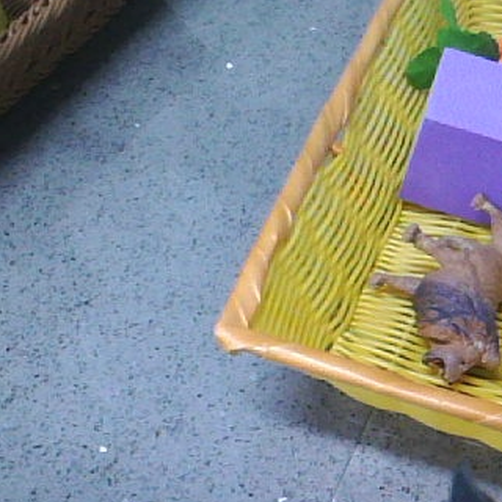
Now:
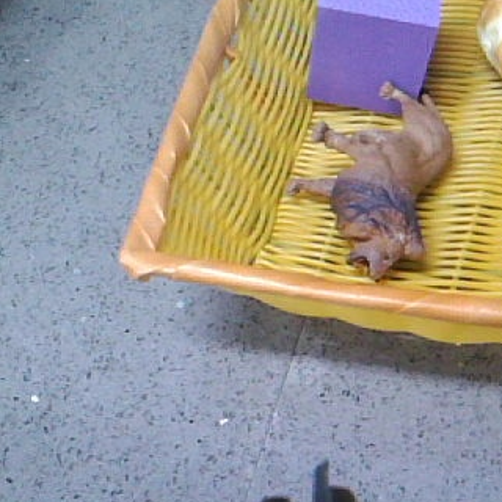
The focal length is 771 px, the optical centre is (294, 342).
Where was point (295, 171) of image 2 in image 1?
[379, 265]
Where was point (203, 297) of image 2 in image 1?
[276, 373]
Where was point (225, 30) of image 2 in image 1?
[333, 126]
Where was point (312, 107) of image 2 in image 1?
[402, 206]
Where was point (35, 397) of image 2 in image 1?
[103, 448]
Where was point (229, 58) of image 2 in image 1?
[334, 153]
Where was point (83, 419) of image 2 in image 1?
[147, 477]
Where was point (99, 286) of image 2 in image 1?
[178, 348]
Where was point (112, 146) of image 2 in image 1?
[206, 216]
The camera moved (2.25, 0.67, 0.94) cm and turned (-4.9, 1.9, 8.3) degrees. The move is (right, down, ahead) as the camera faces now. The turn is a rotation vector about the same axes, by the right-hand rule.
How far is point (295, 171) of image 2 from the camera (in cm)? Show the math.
Match in image 1: (379, 265)
Lens distortion: small
Without the rotation = (379, 265) rotated by (4.9, -1.9, -8.3) degrees = (337, 188)
Shift in x = 337 - 295 = 42 px
Pixels from centre = 337 - 294 = 43 px
Depth = (focal length * move right - pixels from centre * move ahead) / shift = (771 * 2.25 - 43 * 0.94) / 42 = (1734.75 - 40.42) / 42 = 1694.33 / 42 = 40.3 cm
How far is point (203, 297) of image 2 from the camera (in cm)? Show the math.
Match in image 1: (276, 373)
Lens distortion: small
Without the rotation = (276, 373) rotated by (4.9, -1.9, -8.3) degrees = (250, 311)
Shift in x = 250 - 203 = 47 px
Pixels from centre = 250 - 294 = -44 px
Depth = (focal length * move right - pixels from centre * move ahead) / shift = (771 * 2.25 - (-44) * 0.94) / 47 = (1734.75 - (-41.36)) / 47 = 1776.11 / 47 = 37.8 cm
